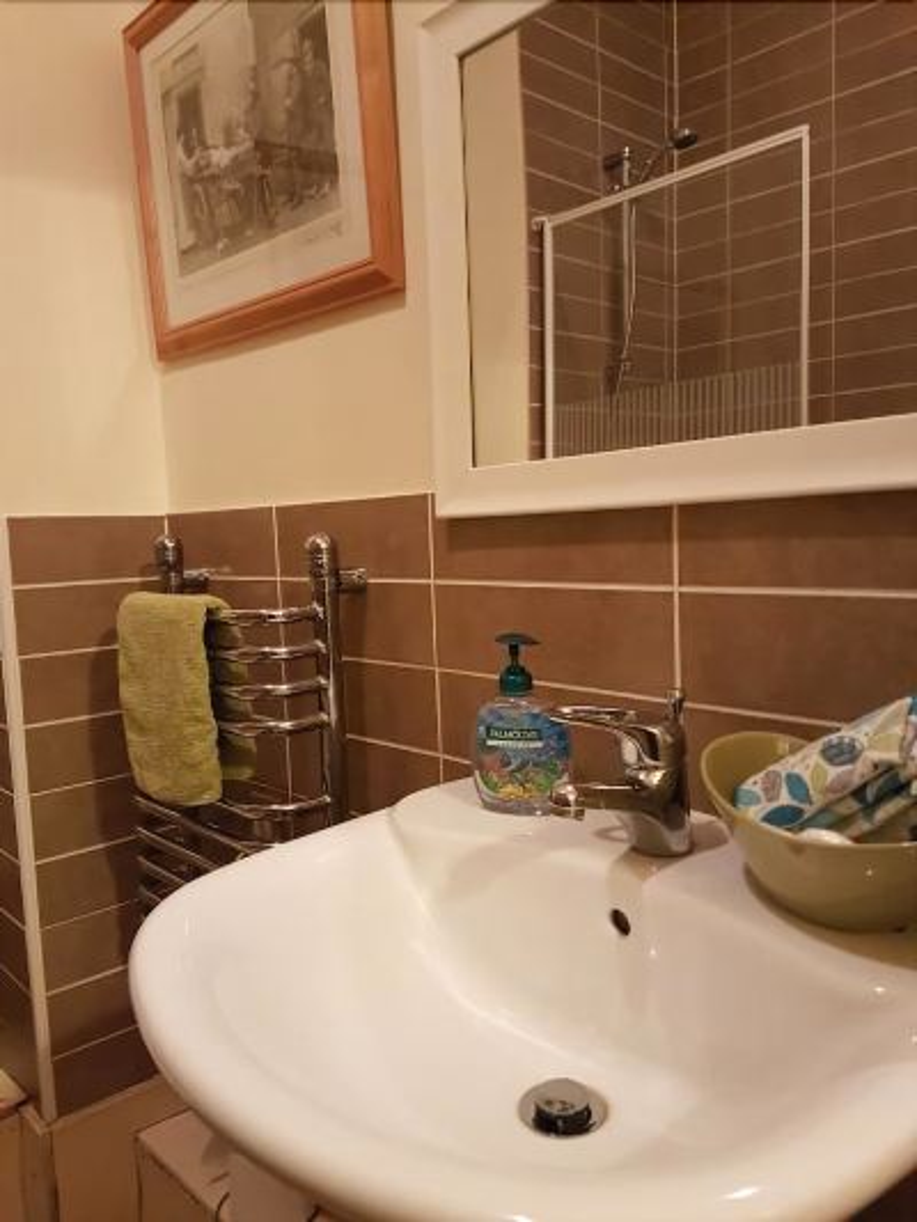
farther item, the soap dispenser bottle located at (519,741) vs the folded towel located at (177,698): The folded towel.
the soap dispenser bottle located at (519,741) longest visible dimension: 0.18 meters.
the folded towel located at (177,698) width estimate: 0.16 meters.
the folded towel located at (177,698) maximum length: 0.27 meters.
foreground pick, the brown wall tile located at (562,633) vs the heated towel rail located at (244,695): The brown wall tile.
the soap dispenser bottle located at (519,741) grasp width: 0.10 meters.
